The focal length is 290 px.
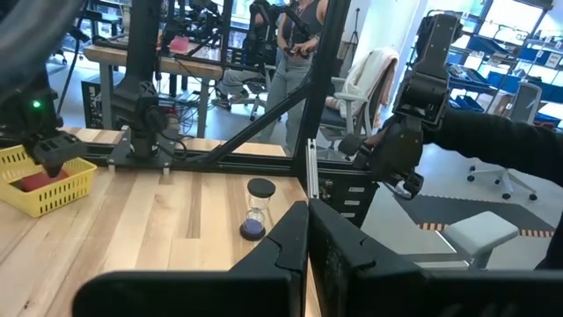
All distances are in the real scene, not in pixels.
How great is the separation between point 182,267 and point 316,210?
0.381 m

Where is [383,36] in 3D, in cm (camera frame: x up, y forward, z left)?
(150.9, 342.7, -120.6)

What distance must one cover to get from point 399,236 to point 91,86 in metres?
2.534

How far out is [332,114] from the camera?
2.422 meters

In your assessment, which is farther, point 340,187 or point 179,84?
point 179,84

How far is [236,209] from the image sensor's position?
1.832ft

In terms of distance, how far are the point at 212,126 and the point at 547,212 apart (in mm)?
3381

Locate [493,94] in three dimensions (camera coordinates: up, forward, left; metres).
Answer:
(0.930, 3.932, -2.925)

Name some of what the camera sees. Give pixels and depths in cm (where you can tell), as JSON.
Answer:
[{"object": "standing person", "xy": [295, 53]}, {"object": "tabletop stand workbenches", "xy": [195, 68], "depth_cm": 176.7}, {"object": "office chair", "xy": [348, 95], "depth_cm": 234.7}]

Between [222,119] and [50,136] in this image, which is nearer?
[50,136]

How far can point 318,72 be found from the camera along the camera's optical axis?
1.998 feet

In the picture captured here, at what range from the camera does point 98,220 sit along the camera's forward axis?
1.510 feet

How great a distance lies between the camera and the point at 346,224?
0.081 metres

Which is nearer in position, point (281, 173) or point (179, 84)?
point (281, 173)

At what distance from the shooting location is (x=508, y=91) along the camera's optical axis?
384.6 centimetres

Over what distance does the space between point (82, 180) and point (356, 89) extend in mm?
2217

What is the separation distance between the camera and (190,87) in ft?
11.045

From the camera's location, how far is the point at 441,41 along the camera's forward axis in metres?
0.389
